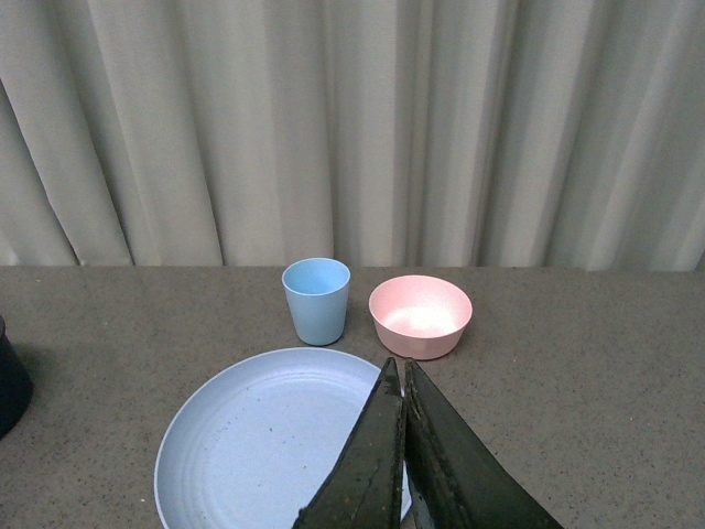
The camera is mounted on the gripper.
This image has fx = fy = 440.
<question>Estimate where the blue cup is relative to the camera in 3D, returning x, y, z in centimeters with axes x right, y up, z backward.</question>
<answer>-4.4, -1.7, -53.2</answer>
